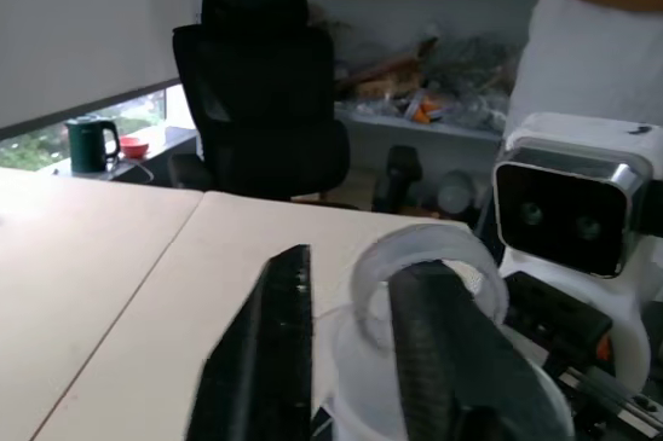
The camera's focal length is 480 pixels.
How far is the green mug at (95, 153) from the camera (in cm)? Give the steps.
True size ~ 14.2 cm
Opposite edges: (92, 121), (97, 171)
Apparent size = sqrt((97 - 92)**2 + (171 - 121)**2) = 50 px
Distance = focal length * true size / apparent size = 480 * 14.2 / 50 = 136.3 cm
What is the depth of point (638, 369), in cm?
14.5
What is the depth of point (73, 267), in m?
0.479
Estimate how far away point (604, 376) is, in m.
0.142
